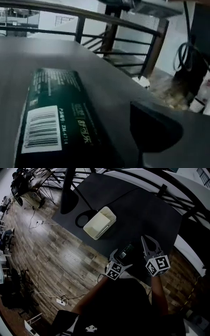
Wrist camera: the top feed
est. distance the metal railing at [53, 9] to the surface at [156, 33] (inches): 66.1
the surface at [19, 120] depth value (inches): 5.7
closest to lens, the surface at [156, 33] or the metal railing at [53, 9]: metal railing at [53, 9]
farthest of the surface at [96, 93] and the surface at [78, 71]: surface at [78, 71]
